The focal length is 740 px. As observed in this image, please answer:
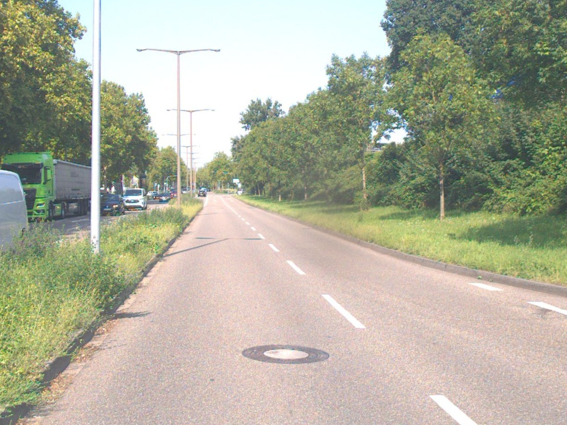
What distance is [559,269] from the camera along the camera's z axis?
46.2 feet

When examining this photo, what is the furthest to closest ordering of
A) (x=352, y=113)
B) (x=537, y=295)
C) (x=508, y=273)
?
(x=352, y=113) → (x=508, y=273) → (x=537, y=295)

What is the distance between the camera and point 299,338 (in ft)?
27.7

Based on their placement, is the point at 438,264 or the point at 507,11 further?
the point at 438,264

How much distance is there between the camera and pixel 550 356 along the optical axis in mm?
7810

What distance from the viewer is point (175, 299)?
11307 millimetres

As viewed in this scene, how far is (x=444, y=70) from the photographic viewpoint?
29.6m

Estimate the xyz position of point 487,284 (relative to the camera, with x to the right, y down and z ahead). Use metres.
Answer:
(3.91, 1.31, 14.53)

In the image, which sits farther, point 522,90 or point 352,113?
point 352,113

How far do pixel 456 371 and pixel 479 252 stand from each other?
1109 centimetres

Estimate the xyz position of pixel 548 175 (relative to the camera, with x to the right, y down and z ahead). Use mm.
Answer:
(10174, -1363, 29068)

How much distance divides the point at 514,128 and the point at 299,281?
68.7 feet

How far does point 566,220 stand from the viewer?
24.2 m

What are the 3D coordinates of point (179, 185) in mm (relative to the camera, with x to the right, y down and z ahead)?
(-6593, -1606, 46746)

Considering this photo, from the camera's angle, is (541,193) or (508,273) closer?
(508,273)

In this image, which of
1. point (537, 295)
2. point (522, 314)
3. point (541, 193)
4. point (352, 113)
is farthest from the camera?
point (352, 113)

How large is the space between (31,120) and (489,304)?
3344 cm

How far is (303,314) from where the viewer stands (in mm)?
10099

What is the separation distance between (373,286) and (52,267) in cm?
623

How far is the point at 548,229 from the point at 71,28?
31979 millimetres

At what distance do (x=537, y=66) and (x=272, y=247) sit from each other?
10496mm

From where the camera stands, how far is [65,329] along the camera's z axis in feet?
22.6

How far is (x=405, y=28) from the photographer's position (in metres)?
46.8
